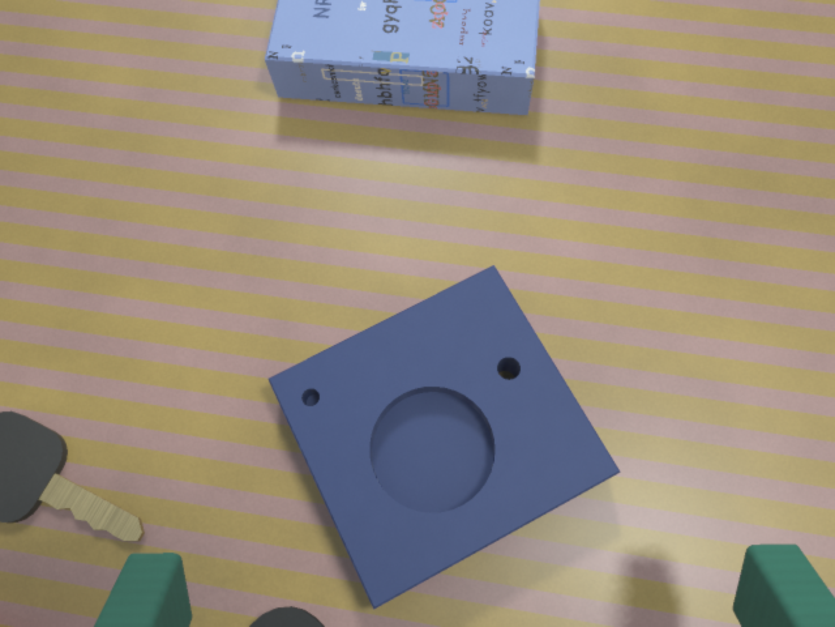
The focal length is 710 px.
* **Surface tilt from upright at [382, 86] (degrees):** 0
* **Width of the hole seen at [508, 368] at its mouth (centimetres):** 0.6
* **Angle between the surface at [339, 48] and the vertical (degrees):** 90
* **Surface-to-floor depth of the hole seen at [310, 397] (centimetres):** 0.7
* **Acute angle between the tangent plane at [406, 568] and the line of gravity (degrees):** 90
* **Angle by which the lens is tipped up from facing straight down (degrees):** 20
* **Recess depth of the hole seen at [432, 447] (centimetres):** 0.6
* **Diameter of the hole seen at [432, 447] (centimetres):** 3.2
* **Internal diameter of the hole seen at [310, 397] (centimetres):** 0.5
